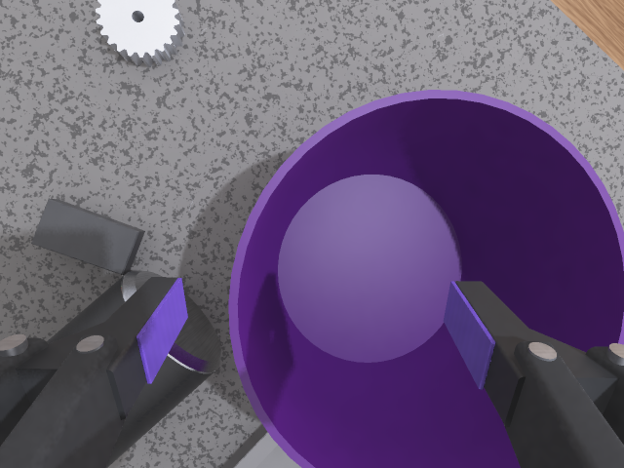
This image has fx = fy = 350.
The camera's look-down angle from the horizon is 83 degrees.
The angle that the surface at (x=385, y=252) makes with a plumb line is 90 degrees.
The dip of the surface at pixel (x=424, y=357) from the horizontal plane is 67 degrees.
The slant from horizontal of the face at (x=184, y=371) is 36 degrees.
